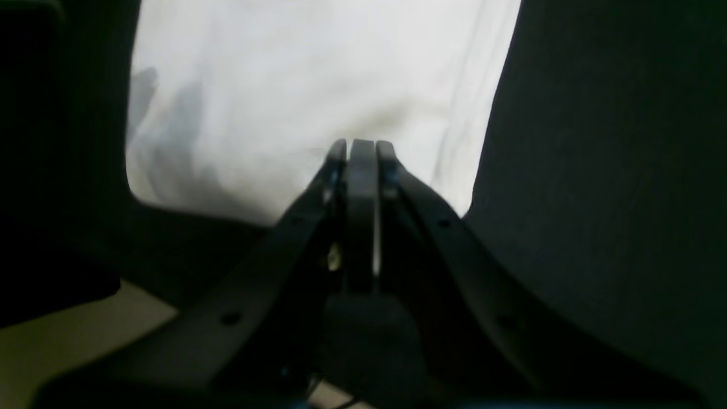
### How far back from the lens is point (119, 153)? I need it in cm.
~25.3 cm

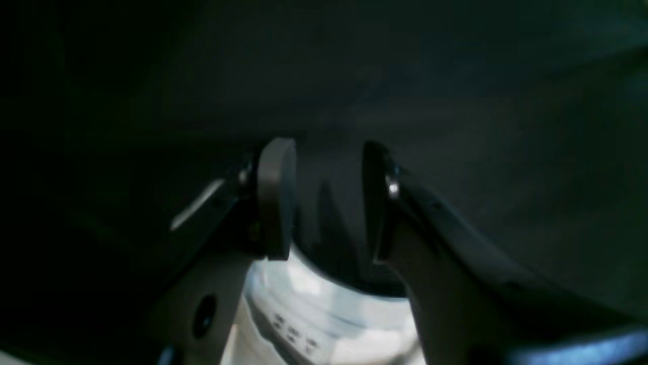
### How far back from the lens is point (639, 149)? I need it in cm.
~21.2 cm

